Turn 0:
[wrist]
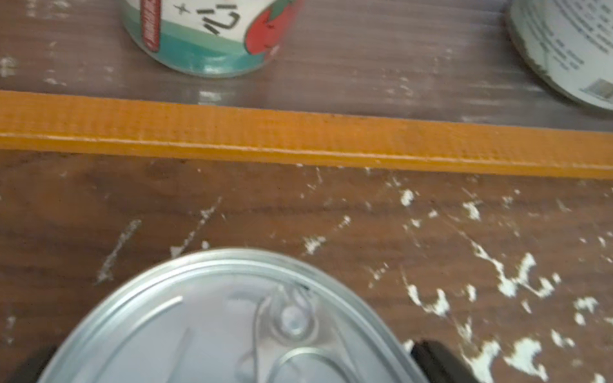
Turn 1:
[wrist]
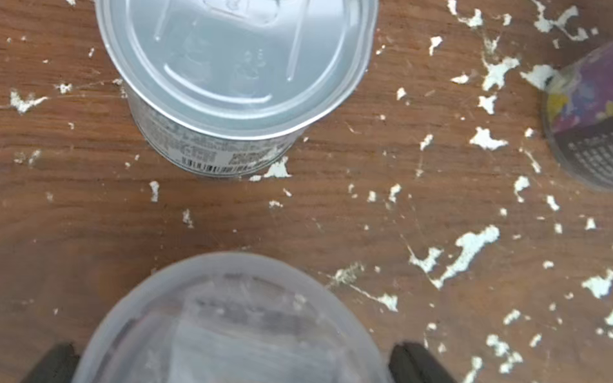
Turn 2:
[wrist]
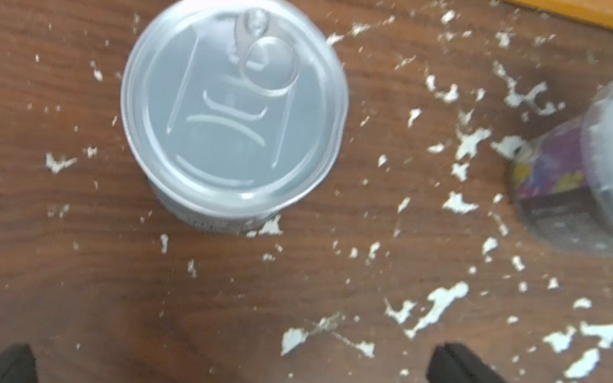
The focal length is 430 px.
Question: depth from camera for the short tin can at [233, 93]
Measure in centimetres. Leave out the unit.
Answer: 14.1

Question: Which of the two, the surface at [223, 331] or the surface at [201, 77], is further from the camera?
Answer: surface at [223, 331]

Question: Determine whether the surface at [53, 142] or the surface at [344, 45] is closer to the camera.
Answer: surface at [53, 142]

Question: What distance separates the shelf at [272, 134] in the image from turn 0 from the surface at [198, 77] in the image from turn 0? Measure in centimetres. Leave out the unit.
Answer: 4.7

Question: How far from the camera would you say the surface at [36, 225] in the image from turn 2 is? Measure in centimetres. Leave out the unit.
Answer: 17.2

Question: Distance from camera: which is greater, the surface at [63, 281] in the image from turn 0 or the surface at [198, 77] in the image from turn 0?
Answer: surface at [198, 77] in the image from turn 0

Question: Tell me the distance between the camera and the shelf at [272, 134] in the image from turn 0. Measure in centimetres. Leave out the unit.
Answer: 17.2

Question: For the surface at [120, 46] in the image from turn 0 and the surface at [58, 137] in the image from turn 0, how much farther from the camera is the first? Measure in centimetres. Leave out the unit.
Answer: 4.1

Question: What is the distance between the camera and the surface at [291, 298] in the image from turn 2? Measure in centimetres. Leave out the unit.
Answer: 19.7

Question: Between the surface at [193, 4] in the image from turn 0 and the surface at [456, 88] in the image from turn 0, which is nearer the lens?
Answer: surface at [193, 4] in the image from turn 0

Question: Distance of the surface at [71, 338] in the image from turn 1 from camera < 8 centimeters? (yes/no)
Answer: no

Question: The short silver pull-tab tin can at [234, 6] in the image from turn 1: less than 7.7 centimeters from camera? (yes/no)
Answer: no

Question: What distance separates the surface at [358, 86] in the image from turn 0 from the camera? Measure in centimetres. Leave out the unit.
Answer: 22.1

